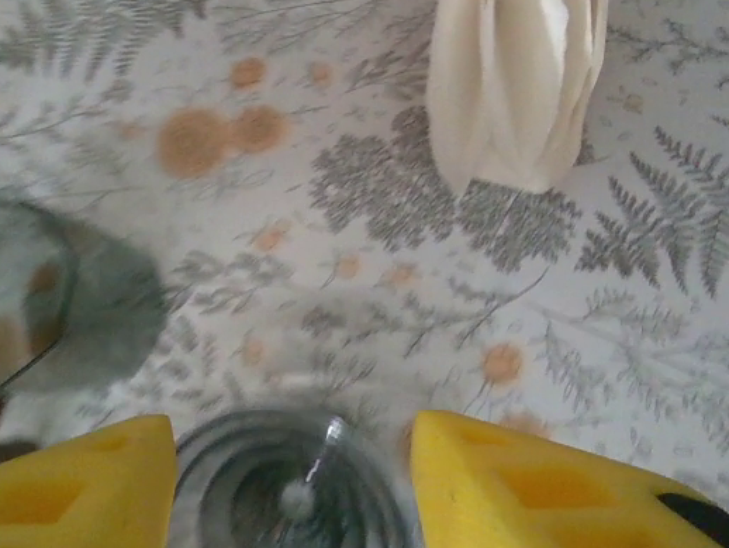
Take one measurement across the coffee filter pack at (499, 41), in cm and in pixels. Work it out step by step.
True span ≈ 6.7 cm
Endpoints: (432, 38), (604, 47)
Span in pixels = √((604 - 432)² + (47 - 38)²) = 172 px
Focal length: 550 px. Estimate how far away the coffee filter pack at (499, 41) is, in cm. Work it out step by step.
Depth = focal length · true span / span in pixels = 550 · 6.7 / 172 = 21.4 cm
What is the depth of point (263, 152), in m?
0.326
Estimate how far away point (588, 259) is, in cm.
28.5
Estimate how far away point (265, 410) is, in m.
0.211
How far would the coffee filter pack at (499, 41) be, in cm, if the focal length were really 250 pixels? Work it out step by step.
Depth = focal length · true span / span in pixels = 250 · 6.7 / 172 = 9.7 cm
